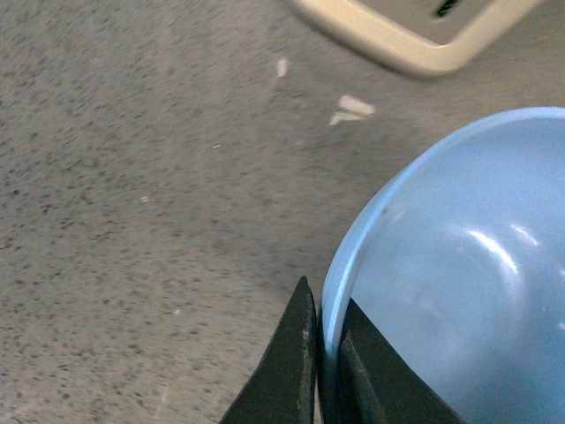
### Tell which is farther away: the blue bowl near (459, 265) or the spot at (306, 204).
The spot at (306, 204).

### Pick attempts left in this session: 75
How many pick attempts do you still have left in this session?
75 pick attempts

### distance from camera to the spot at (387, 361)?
About 0.069 meters.

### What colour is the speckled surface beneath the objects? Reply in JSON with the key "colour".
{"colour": "grey"}

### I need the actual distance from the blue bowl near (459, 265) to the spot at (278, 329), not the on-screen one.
About 0.092 meters.

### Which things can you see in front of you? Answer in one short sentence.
I can see a light blue bowl, part of a cream-coloured object with a rounded edge, and dark gripper fingers over a speckled grey surface.

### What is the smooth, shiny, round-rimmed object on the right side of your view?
a light blue bowl

